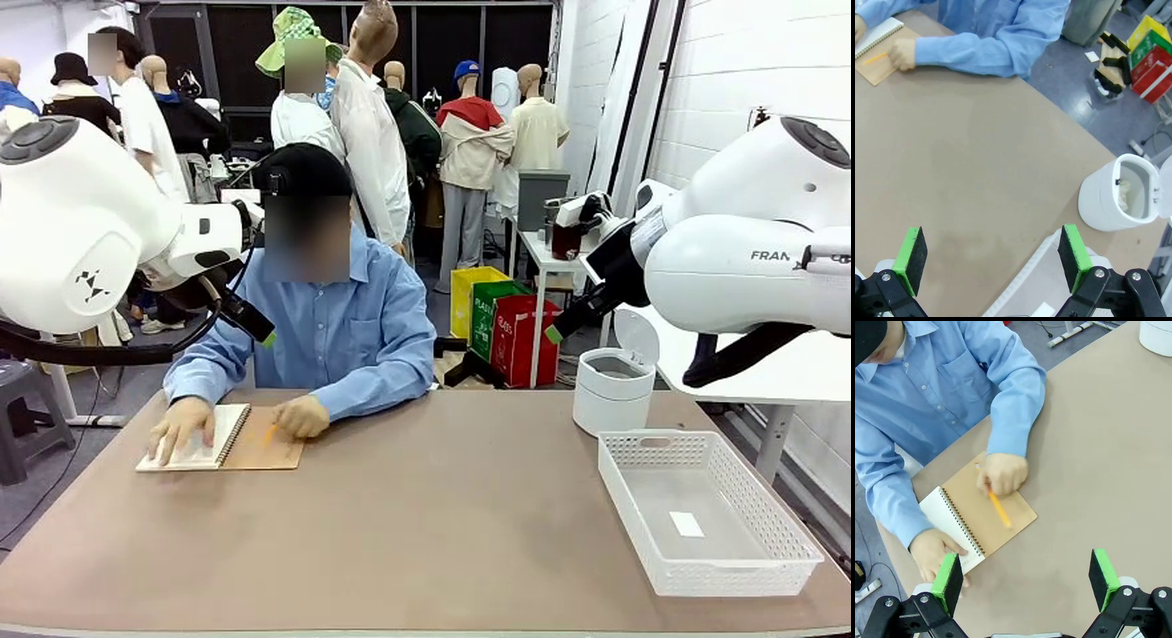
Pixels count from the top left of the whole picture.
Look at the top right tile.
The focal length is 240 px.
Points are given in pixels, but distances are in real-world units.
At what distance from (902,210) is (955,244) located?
0.128 meters

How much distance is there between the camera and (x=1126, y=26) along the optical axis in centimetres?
257.9

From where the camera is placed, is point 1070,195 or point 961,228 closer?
point 961,228

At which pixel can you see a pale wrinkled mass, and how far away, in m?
(1125, 191), 0.459 m

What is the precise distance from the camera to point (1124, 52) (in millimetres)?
2218

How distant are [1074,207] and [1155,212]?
0.182m

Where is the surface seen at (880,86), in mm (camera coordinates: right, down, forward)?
(-333, -186, 523)

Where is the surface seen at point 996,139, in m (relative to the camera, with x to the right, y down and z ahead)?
(-0.039, -0.042, 0.537)

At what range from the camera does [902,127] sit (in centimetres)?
49.9

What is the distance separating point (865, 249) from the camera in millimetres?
389

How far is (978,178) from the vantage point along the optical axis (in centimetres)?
49.6

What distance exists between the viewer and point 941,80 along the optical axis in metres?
0.565

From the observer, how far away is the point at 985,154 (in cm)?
51.8

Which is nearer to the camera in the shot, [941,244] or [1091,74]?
[941,244]

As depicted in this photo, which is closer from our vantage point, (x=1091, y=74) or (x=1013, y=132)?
(x=1013, y=132)

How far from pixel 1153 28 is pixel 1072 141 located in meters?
2.350

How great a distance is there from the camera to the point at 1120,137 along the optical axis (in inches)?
69.70

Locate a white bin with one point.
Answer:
(1108, 197)

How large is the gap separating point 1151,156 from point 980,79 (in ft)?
5.655
